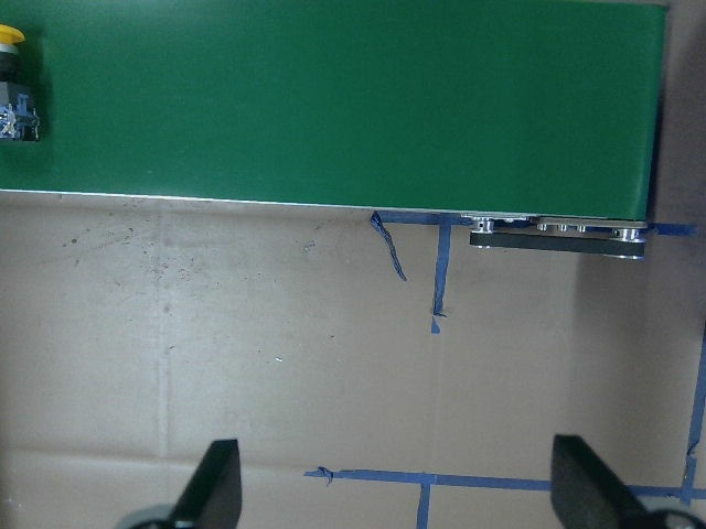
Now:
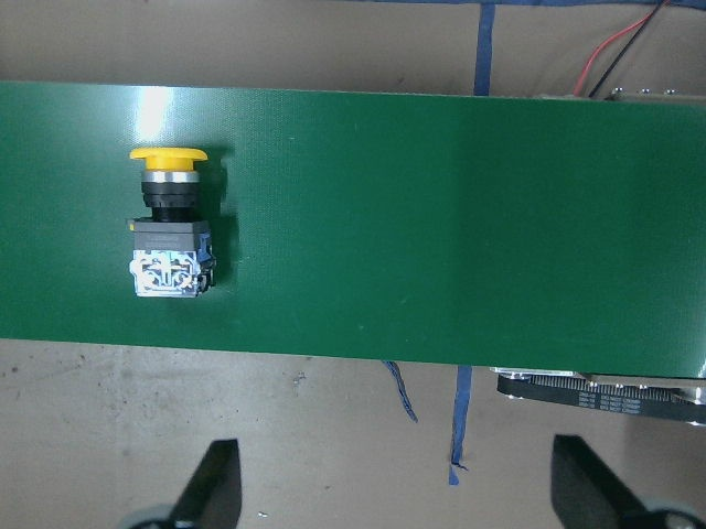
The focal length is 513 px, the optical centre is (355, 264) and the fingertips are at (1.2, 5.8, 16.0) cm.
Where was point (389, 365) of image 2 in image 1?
[383, 232]
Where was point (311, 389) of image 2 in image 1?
[319, 255]
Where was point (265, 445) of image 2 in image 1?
[281, 302]
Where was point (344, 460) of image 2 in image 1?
[346, 313]
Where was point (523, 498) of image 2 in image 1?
[492, 343]
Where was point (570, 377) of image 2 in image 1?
[525, 223]
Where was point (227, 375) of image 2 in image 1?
[250, 243]
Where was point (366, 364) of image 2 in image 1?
[364, 232]
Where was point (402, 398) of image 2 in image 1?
[393, 261]
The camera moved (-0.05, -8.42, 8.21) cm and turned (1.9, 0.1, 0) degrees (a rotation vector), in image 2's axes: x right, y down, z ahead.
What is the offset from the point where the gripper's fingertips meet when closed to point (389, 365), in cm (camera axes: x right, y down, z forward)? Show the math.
Same point in image 1: (383, 232)
Lens distortion: small
Without the rotation = (383, 232) rotated by (-1.9, -0.1, 0) degrees = (382, 249)
Disparity in y = 249 − 365 = -116 px
Pixels from centre = 249 − 264 = -15 px
Depth = (focal length × move down − pixels from centre × move ahead) / disparity = (513 × (-8.42) − (-15) × 8.21) / (-116) = (-4319.46 − (-123.15)) / (-116) = -4196.31 / (-116) = 36.2 cm
Right of the camera = (x − centre x) × depth / focal length = (389 − 355) × 36.2 / 513 = 2.4 cm
Down from the camera = (y − centre y) × depth / focal length = (365 − 264) × 36.2 / 513 = 7.1 cm
Offset = (right, down, depth) − fingertips = (2.4, 7.1, 36.2) − (1.2, 5.8, 16.0) = (1.2, 1.3, 20.2) cm
Between the fingers? no
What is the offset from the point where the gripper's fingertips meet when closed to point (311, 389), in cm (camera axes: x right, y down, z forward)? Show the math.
Same point in image 1: (319, 255)
Lens distortion: small
Without the rotation = (319, 255) rotated by (-1.9, -0.1, 0) degrees = (318, 272)
Disparity in y = 272 − 389 = -117 px
Pixels from centre = 272 − 264 = 8 px
Depth = (focal length × move down − pixels from centre × move ahead) / disparity = (513 × (-8.42) − 8 × 8.21) / (-117) = (-4319.46 − 65.68) / (-117) = -4385.14 / (-117) = 37.5 cm
Right of the camera = (x − centre x) × depth / focal length = (311 − 355) × 37.5 / 513 = -3.2 cm
Down from the camera = (y − centre y) × depth / focal length = (389 − 264) × 37.5 / 513 = 9.1 cm
Offset = (right, down, depth) − fingertips = (-3.2, 9.1, 37.5) − (1.2, 5.8, 16.0) = (-4.4, 3.3, 21.5) cm
Between the fingers? no
